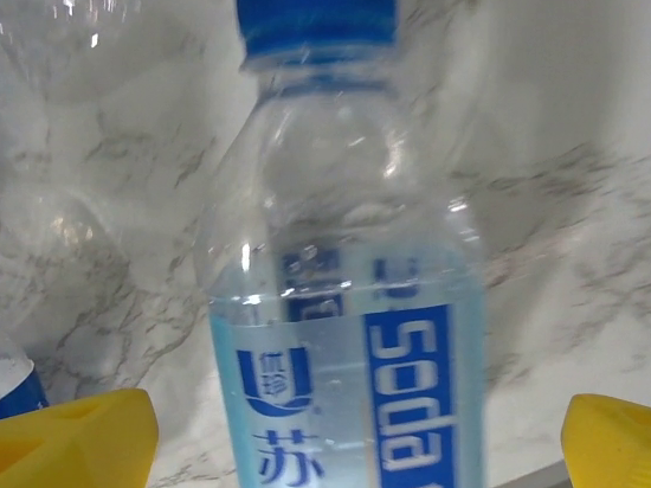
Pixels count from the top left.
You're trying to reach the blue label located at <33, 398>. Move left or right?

From what I can see, left.

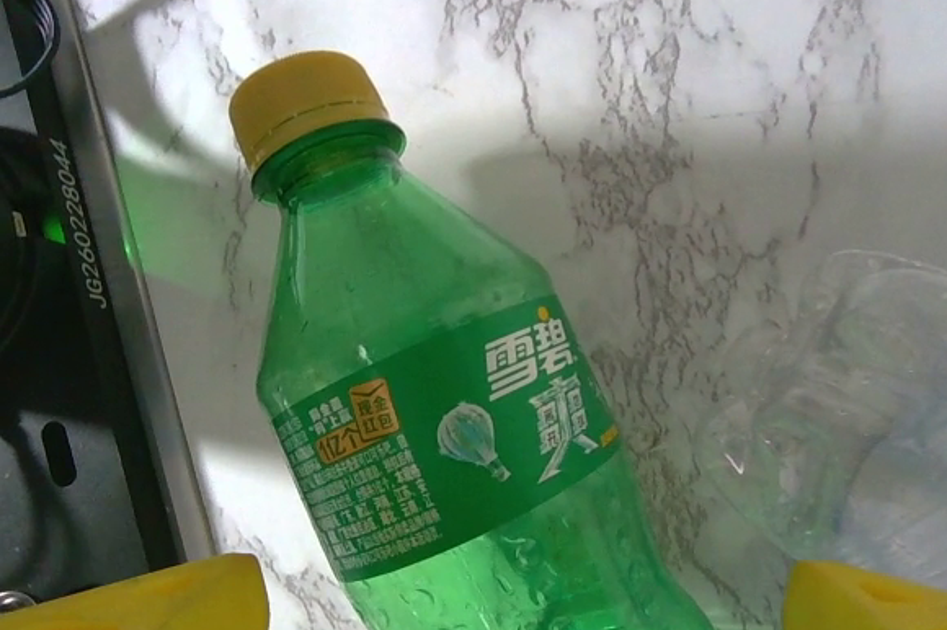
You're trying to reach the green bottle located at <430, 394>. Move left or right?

From what I can see, left.

